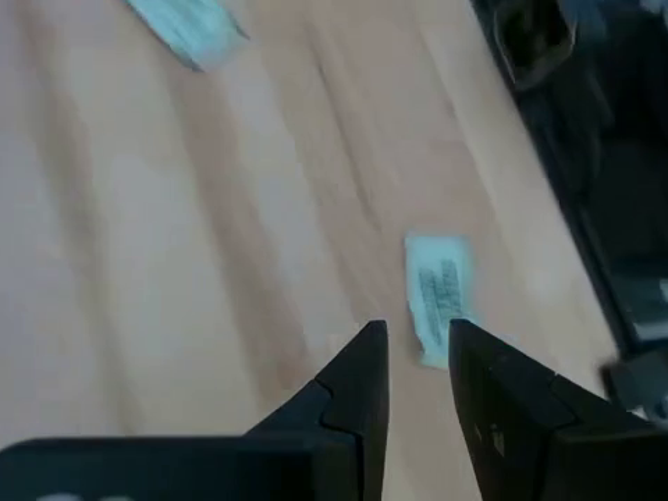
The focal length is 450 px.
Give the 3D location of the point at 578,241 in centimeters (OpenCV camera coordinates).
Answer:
(13.6, -0.5, 23.9)

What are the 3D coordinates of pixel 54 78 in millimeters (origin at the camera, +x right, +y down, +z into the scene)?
(-110, -68, 188)

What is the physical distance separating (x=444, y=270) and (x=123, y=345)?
0.446 feet

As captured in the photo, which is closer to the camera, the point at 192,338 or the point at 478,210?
the point at 192,338

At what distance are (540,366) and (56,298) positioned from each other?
16.1 cm

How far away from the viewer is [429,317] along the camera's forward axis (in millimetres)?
201

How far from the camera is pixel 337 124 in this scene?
0.716 ft

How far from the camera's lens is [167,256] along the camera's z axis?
0.590 ft

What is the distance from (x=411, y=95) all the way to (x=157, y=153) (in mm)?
128

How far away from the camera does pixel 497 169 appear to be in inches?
9.35

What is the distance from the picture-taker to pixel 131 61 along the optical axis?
19.9 centimetres

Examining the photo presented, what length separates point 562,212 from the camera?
24.2 cm

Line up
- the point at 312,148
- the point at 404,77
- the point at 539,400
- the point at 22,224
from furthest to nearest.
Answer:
the point at 404,77 → the point at 312,148 → the point at 22,224 → the point at 539,400

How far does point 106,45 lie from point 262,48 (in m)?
0.066

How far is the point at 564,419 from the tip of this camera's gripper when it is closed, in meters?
0.052

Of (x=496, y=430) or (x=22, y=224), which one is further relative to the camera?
(x=22, y=224)

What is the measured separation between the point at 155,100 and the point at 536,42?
7.61 inches

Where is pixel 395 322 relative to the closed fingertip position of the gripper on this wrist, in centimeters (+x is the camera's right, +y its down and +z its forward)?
(0.8, 1.1, 8.9)

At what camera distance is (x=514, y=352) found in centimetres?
8.2

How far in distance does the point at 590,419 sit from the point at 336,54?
21.4cm

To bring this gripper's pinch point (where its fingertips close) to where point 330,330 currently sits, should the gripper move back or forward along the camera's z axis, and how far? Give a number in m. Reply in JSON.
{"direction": "forward", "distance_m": 0.081}

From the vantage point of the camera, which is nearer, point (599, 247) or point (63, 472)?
point (63, 472)

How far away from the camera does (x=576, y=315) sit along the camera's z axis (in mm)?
225

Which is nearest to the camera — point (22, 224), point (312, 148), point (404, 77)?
point (22, 224)

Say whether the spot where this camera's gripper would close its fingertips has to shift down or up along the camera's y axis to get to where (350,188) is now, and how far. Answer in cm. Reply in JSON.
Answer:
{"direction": "up", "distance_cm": 4.9}

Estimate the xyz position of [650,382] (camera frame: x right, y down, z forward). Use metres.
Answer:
(0.165, 0.068, 0.218)

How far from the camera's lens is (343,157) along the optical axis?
0.214 metres
